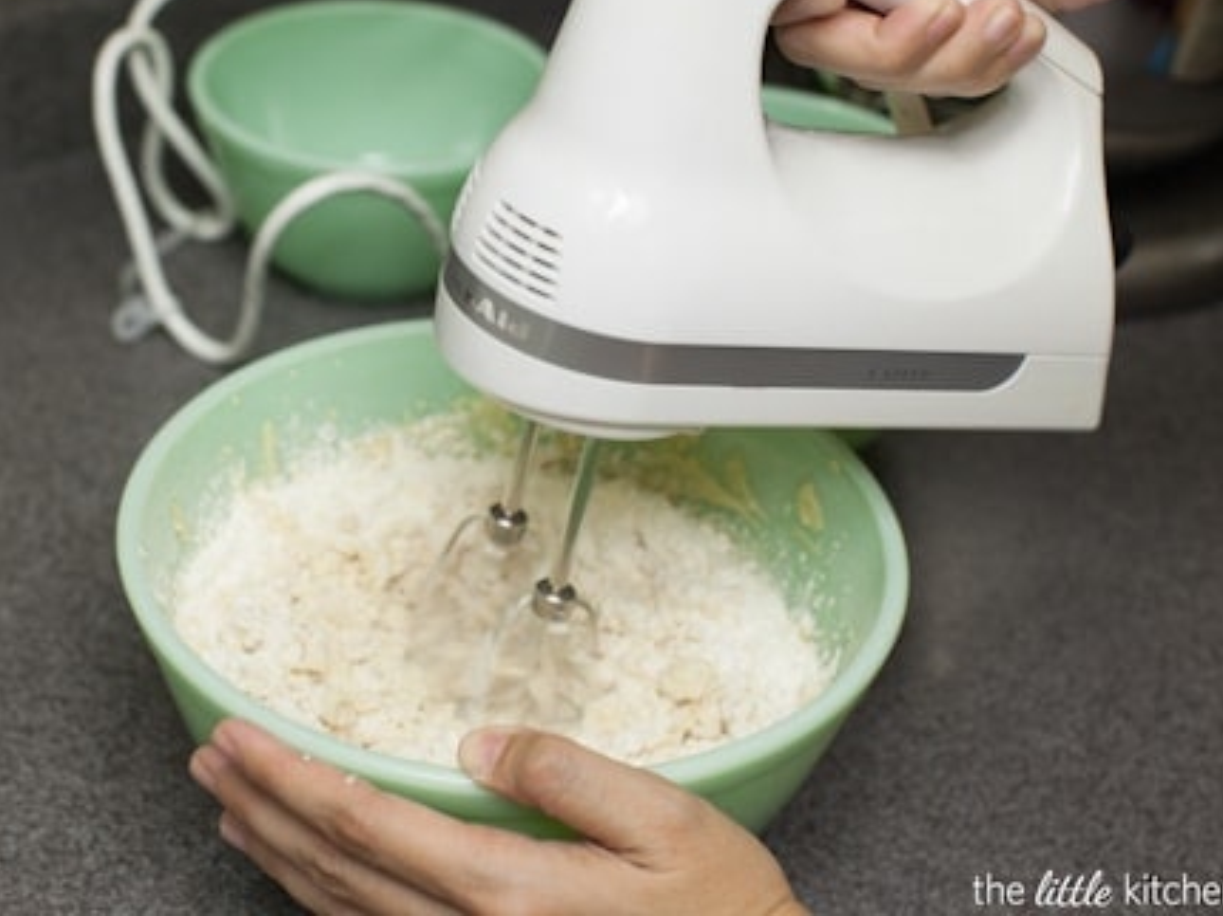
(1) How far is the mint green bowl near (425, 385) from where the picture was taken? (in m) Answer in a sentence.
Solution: In camera coordinates, the mint green bowl near (425, 385) has a depth of 0.886 m.
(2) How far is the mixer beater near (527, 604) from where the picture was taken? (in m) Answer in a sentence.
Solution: In camera coordinates, the mixer beater near (527, 604) has a depth of 0.830 m.
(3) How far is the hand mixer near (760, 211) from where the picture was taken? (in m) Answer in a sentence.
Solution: In camera coordinates, the hand mixer near (760, 211) has a depth of 0.719 m.
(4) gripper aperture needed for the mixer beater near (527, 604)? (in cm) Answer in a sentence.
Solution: Side to side, the width of the mixer beater near (527, 604) is about 5.2 cm.
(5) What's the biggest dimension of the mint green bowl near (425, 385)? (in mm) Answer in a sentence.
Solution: The object referred to as the mint green bowl near (425, 385) is roughly 237 mm long.
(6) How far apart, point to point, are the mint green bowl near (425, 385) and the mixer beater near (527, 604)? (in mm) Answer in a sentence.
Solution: The mint green bowl near (425, 385) and the mixer beater near (527, 604) are 91 mm apart.
